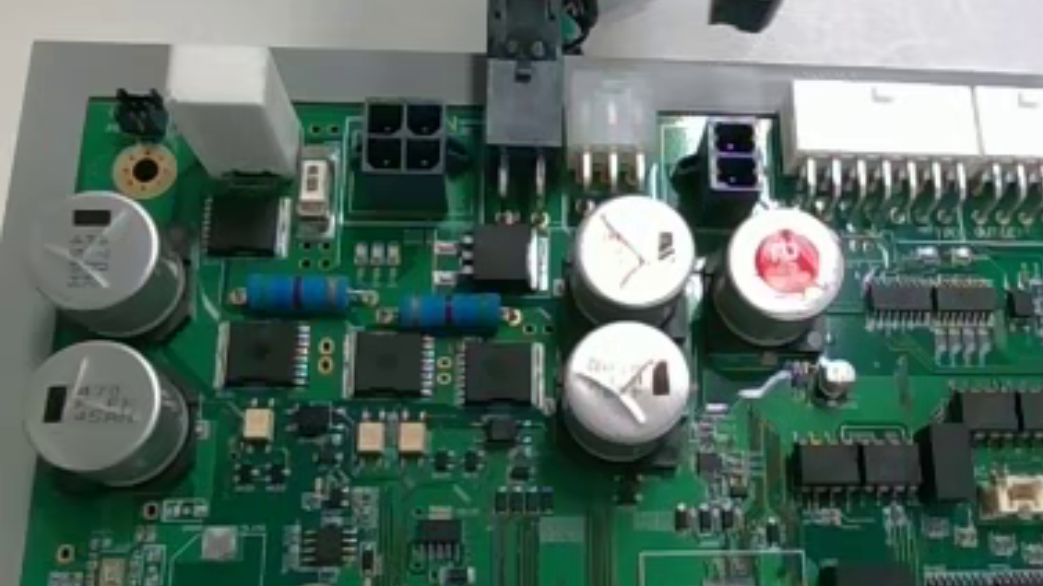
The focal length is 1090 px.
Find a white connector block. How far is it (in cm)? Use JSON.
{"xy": [233, 114], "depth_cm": 15.1}
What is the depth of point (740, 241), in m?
0.159
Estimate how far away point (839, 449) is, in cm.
16.4
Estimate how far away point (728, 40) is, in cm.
36.6
